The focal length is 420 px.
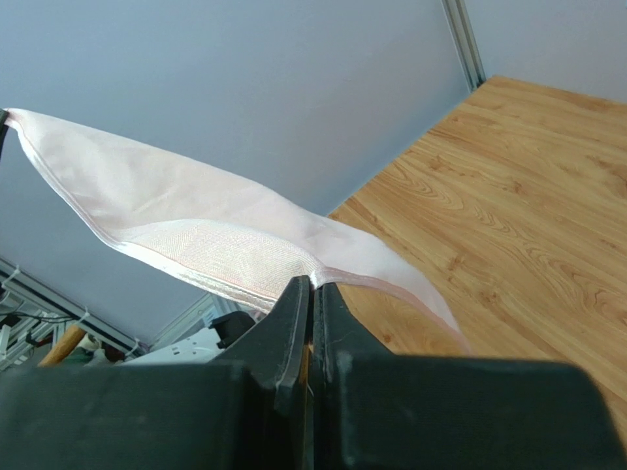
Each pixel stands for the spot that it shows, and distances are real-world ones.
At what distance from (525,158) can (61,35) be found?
80.3 cm

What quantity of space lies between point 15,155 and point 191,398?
32.87 inches

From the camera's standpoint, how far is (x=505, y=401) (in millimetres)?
32

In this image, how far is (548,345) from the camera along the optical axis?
0.548 meters

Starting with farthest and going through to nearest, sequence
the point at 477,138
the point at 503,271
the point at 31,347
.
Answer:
the point at 31,347 → the point at 477,138 → the point at 503,271

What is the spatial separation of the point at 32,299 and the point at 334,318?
883mm

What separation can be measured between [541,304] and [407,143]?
1.828ft

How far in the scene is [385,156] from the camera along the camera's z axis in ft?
3.356

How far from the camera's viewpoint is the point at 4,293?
782mm

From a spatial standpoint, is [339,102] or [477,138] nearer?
[477,138]

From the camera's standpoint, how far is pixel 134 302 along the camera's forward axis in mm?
924

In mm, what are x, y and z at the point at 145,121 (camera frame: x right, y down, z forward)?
(-304, -206, 760)

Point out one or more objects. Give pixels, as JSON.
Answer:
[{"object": "napkin", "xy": [192, 230]}]

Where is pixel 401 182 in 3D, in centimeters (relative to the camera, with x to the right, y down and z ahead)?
(18.4, -11.0, 88.2)

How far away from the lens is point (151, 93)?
2.436ft

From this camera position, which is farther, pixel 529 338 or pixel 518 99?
pixel 518 99

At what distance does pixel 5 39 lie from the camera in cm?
62.1

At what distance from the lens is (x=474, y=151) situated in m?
0.829
